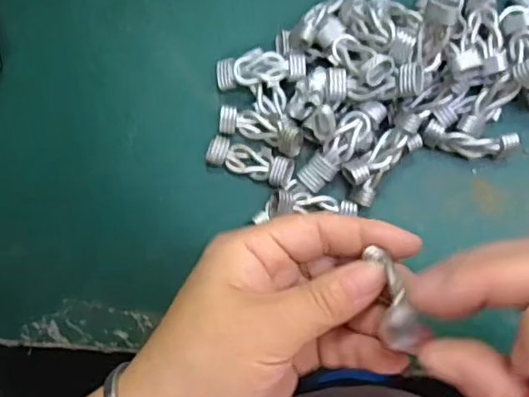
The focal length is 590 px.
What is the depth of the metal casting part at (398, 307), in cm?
22.4
